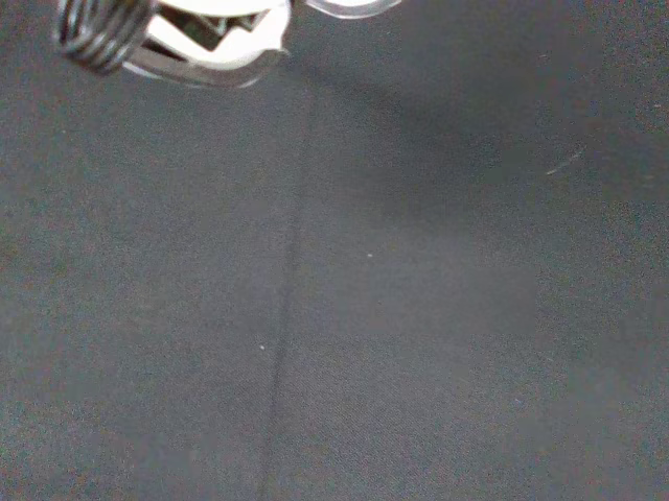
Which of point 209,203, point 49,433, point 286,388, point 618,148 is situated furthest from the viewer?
point 618,148

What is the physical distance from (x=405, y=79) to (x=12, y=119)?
0.177 meters

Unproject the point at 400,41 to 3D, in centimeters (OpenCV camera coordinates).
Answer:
(3.3, -10.9, 33.1)

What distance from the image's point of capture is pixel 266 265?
9.75 inches

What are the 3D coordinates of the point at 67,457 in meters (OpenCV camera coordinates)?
(-0.083, 0.064, 0.199)

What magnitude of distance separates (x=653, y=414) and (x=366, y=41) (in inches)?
8.51

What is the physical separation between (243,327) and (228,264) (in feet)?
0.086

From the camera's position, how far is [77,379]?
0.211 metres

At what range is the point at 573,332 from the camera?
0.267 meters

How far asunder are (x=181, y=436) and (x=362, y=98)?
17.5cm

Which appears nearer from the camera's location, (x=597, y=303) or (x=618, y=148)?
(x=597, y=303)

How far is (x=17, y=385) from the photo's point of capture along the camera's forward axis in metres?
0.205

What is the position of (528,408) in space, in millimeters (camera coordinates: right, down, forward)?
(73, 60, 245)

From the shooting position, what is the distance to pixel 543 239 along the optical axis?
28.9 cm

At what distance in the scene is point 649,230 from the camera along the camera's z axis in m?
0.307

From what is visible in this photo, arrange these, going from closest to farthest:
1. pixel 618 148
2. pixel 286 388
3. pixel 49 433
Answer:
pixel 49 433, pixel 286 388, pixel 618 148

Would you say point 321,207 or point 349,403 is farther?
point 321,207

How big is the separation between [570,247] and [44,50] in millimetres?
244

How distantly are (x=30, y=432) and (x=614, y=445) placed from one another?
8.13 inches

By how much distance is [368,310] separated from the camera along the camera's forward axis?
249 mm

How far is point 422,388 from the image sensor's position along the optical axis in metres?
0.239

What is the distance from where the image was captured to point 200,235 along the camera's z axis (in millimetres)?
247

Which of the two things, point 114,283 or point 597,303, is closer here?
point 114,283
